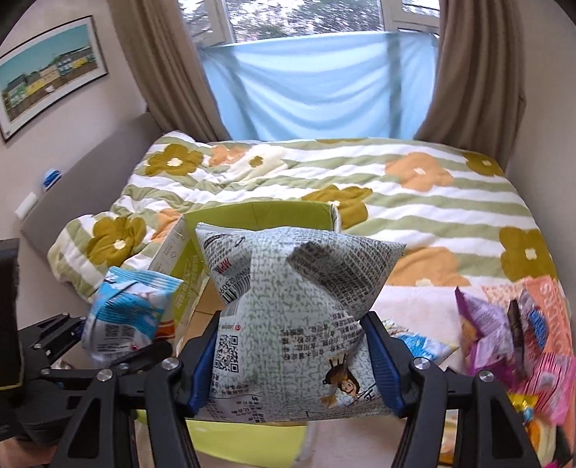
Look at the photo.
Q1. Depth-wise, the spot at (314, 318) or the spot at (100, 350): which comes first?
A1. the spot at (314, 318)

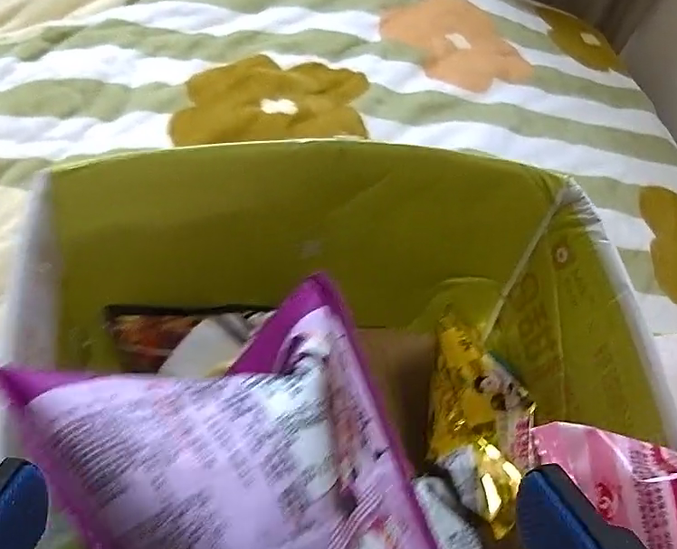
Q2. Depth-wise, the spot at (149, 101) or the spot at (515, 459): which comes first?
A2. the spot at (515, 459)

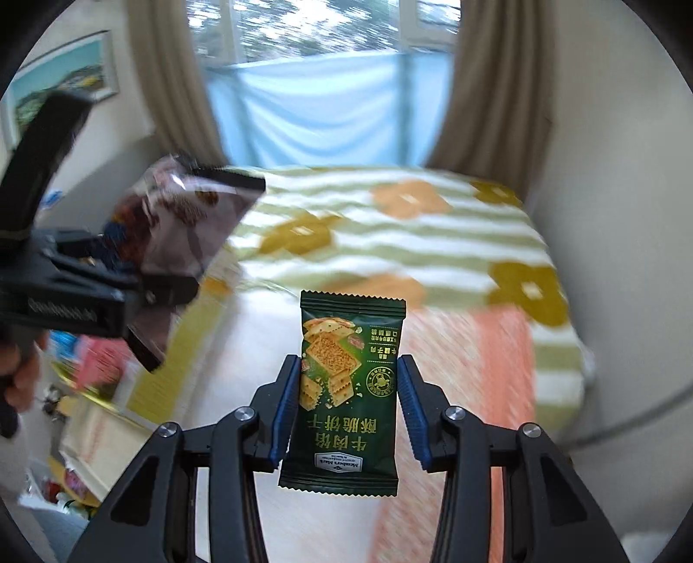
Q3. Depth-wise, the spot at (164, 154) or the spot at (512, 337): which comes first?
A3. the spot at (512, 337)

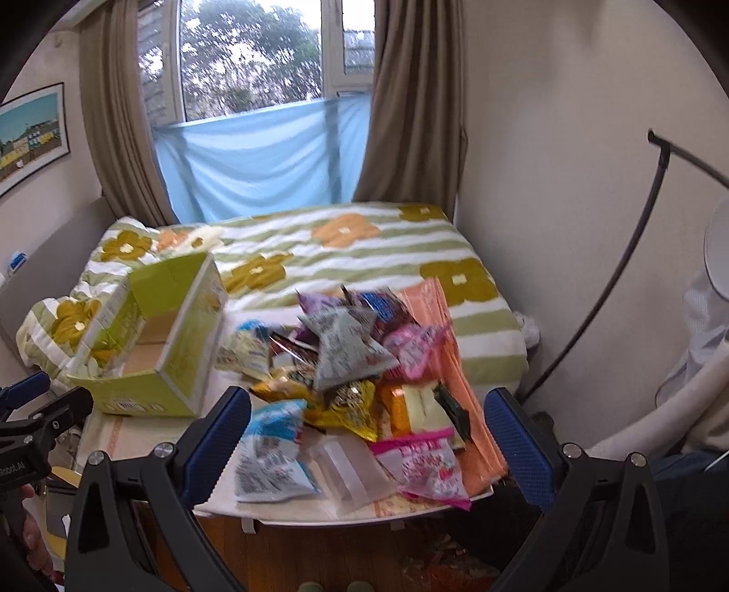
Q4. Depth-wise, the spot at (329, 456) or the spot at (136, 258): which comes first?
A4. the spot at (329, 456)

